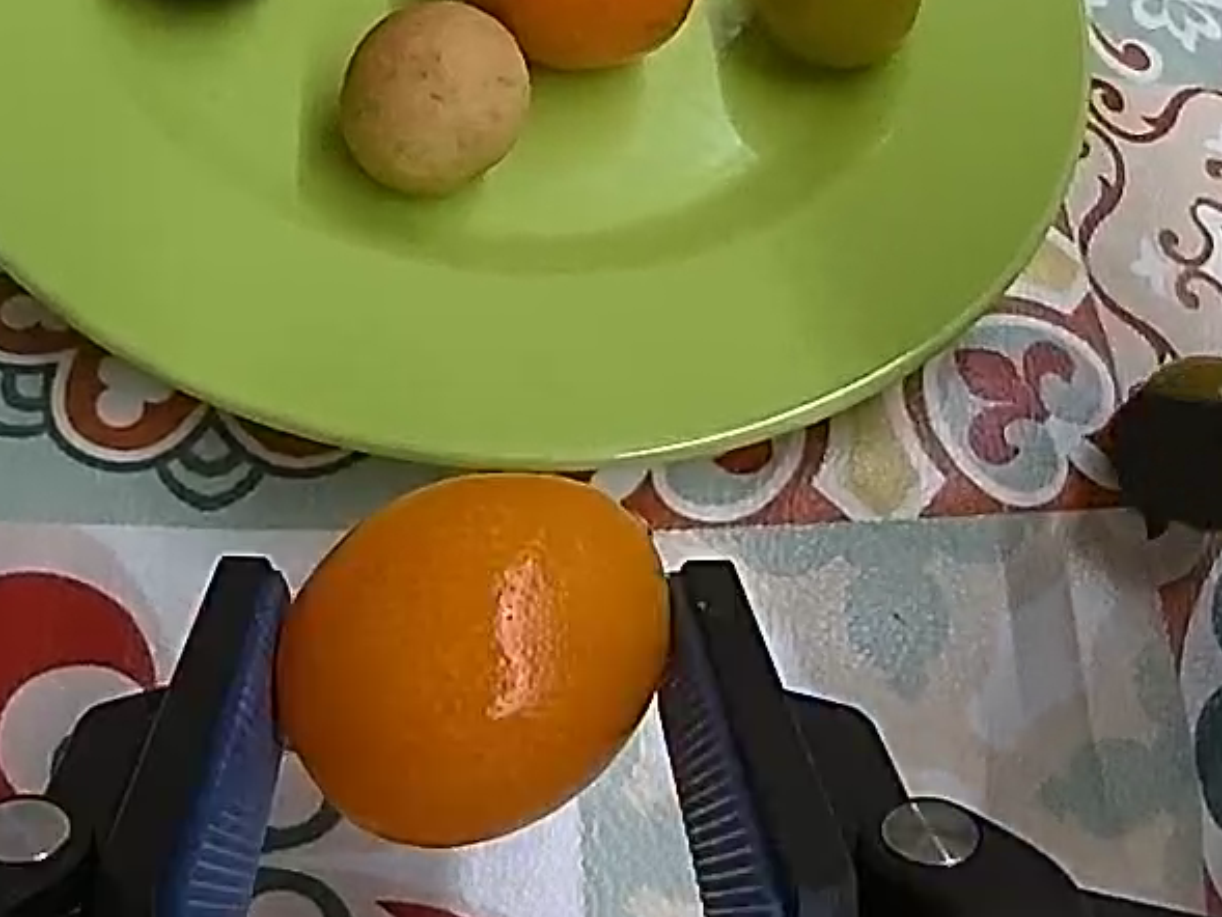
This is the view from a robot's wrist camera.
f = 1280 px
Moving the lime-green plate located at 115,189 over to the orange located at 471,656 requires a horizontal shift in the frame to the right.
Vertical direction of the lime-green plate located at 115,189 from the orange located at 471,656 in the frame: up
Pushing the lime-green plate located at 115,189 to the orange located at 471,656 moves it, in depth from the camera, closer
